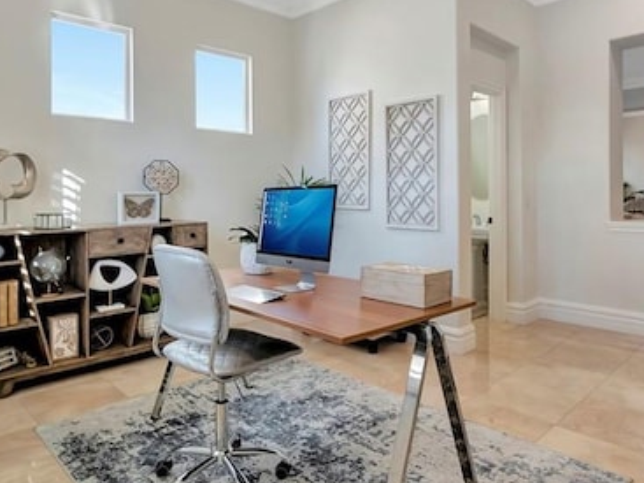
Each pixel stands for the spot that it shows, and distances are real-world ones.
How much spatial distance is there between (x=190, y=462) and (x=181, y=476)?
311mm

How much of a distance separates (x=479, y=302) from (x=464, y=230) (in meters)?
1.56

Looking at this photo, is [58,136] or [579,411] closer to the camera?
[579,411]

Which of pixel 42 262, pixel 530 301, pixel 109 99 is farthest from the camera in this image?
pixel 530 301

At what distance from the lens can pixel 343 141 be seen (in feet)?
14.2

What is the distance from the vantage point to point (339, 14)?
14.0 ft

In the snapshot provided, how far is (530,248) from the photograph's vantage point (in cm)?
445

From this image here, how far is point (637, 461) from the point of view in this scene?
2183mm

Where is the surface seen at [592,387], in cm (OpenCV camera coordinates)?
(163, 86, 298)

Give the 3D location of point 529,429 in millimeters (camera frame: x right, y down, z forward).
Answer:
(1034, 920, 2486)

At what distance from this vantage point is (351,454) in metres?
2.30

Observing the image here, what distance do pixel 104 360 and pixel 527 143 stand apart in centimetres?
384

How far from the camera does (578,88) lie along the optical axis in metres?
4.12

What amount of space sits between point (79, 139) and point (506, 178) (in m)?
3.54

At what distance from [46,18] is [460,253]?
3341 millimetres

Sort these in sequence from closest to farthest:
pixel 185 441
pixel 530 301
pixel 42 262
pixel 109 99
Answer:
pixel 185 441
pixel 42 262
pixel 109 99
pixel 530 301

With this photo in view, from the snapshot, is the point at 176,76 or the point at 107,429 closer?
the point at 107,429

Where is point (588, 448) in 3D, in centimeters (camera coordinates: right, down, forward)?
(123, 94, 230)

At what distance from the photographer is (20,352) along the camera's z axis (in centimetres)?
314

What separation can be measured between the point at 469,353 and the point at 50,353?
2788 millimetres

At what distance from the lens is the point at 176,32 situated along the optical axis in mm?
3928

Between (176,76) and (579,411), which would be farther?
(176,76)

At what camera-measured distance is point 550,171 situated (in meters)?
4.38
